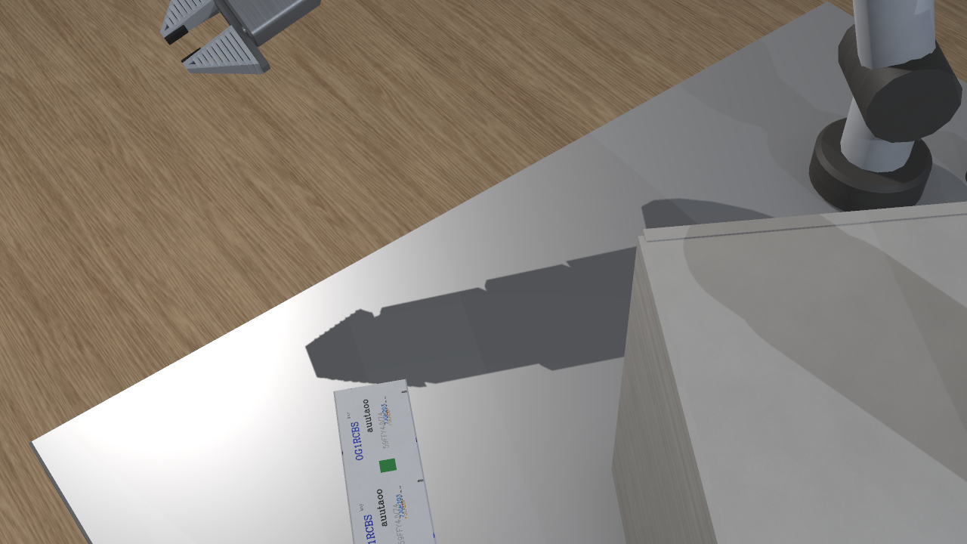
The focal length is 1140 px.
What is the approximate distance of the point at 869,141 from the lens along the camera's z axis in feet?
2.89

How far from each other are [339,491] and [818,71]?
591 mm

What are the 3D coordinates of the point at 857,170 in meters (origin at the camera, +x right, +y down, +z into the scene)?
(0.296, -0.080, 0.902)

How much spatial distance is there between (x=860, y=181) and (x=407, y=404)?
471mm

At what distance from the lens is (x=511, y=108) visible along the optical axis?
2.11m

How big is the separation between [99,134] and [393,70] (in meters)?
0.56

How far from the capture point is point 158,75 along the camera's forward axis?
7.206 ft

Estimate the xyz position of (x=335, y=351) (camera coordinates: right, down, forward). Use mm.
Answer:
(-109, 58, 837)

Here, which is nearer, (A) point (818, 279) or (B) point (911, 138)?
(A) point (818, 279)

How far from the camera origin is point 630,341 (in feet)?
2.12

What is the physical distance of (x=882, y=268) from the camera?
0.58m

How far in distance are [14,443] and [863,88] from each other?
1.30 metres

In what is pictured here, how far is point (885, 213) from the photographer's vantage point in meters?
0.60

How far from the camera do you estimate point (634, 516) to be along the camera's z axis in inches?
27.06

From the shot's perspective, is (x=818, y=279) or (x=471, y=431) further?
(x=471, y=431)

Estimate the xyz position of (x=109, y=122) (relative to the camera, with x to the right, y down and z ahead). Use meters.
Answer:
(-0.691, -0.275, 2.107)

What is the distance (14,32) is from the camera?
90.53 inches

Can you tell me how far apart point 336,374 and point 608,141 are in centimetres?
32.6

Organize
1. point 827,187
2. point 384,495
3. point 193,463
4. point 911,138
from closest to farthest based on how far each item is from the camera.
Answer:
1. point 384,495
2. point 193,463
3. point 911,138
4. point 827,187

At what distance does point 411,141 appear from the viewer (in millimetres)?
2053

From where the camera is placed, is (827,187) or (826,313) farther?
(827,187)

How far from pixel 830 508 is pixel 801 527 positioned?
17 millimetres

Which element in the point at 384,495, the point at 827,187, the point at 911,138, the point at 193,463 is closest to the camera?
the point at 384,495
